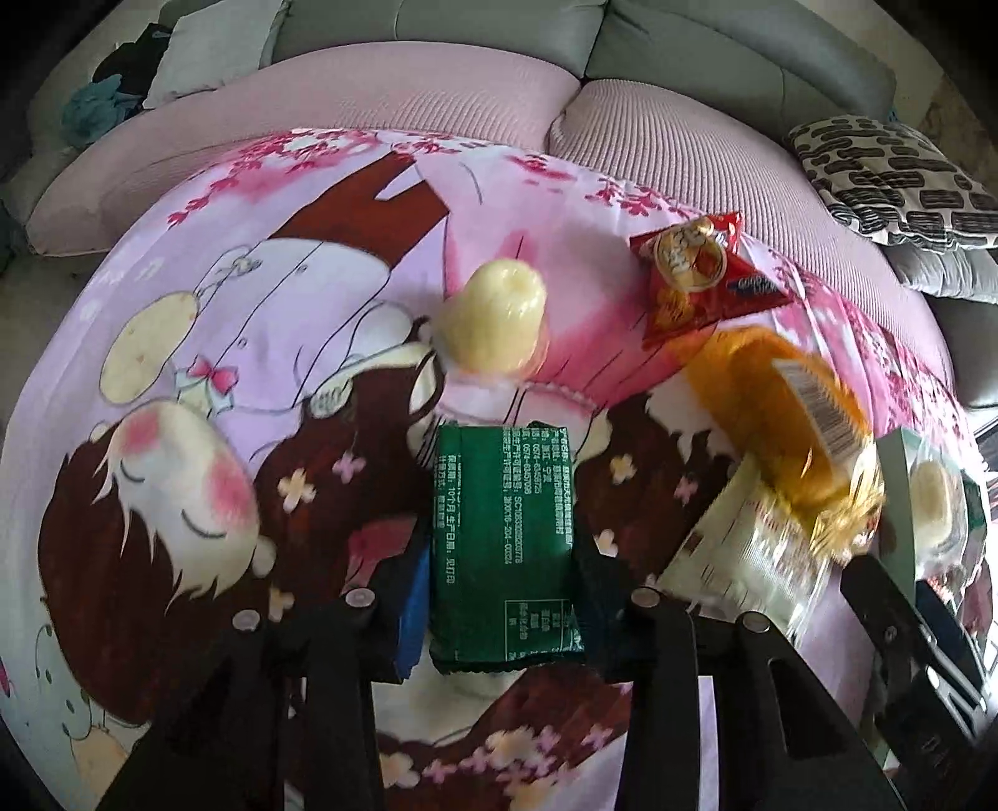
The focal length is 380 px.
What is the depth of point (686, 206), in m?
0.23
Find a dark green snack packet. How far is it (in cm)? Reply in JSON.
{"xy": [500, 612], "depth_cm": 9.3}
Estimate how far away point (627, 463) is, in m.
0.14
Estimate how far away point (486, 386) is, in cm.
14.5
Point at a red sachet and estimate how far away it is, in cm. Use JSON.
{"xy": [702, 282], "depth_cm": 14.3}
